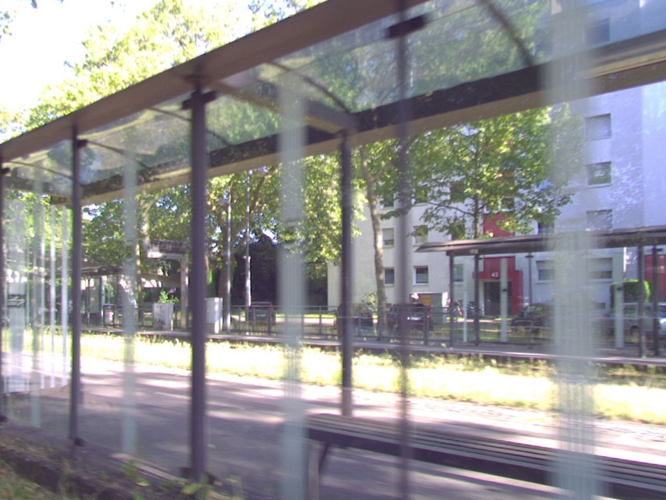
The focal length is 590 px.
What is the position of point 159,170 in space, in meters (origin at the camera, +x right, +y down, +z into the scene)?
(-1.75, -0.78, 5.88)

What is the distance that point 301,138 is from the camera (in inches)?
110

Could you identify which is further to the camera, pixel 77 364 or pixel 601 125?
pixel 77 364

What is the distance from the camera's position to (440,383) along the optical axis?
387 inches

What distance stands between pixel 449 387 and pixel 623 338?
23.5 feet

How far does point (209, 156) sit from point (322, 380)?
282 inches

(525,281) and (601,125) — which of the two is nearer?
(601,125)

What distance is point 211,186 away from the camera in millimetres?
3289

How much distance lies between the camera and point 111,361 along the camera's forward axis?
1362 cm

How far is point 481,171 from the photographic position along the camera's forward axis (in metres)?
21.4

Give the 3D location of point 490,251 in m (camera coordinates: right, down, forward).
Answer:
(3.99, 0.04, 15.37)

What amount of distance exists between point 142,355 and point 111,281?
11.5m

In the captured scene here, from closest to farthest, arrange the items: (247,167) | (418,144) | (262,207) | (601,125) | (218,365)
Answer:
(601,125) → (418,144) → (247,167) → (218,365) → (262,207)

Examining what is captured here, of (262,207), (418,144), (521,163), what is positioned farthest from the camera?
(262,207)

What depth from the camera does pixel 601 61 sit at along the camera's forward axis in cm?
208

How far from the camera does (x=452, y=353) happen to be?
1263 centimetres

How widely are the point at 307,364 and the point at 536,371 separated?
13.9ft

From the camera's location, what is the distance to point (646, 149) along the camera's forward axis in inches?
1384

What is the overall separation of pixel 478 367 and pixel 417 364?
1344 mm

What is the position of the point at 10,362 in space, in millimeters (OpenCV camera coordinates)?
(-3575, 1208, 6249)

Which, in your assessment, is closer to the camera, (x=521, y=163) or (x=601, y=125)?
(x=601, y=125)

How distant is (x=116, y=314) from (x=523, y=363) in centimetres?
954

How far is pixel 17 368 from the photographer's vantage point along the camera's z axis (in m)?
6.26
